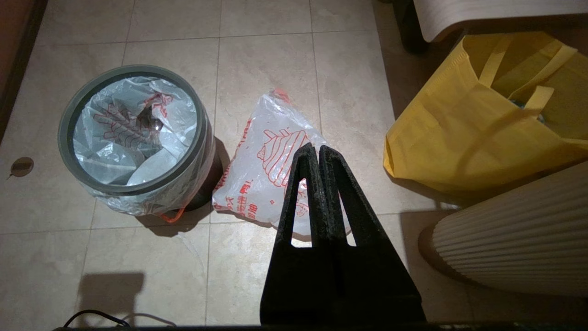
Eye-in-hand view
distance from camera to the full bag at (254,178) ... 26.1in
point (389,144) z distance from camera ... 31.0in
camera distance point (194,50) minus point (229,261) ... 7.9in
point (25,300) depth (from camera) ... 27.6in
